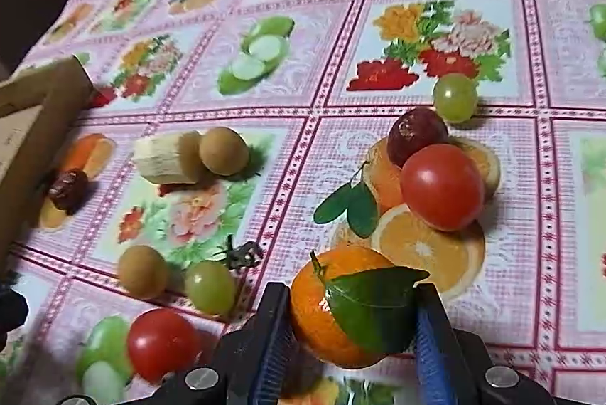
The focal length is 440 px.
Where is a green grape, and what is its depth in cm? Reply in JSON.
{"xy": [212, 285], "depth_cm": 16.9}
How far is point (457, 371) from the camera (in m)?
0.077
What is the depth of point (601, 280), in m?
0.145
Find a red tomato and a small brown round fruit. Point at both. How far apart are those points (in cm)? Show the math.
Red tomato: pixel (440, 182), depth ≈ 16.3 cm
Small brown round fruit: pixel (141, 269), depth ≈ 18.1 cm
Gap in the image plane ≈ 13.5 cm
Depth gap = 18.1 − 16.3 = 1.8 cm
Total distance = √(gap in the image plane² + depth gap²) = √(13.5² + 1.8²) = 13.6 cm
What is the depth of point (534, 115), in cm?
20.3
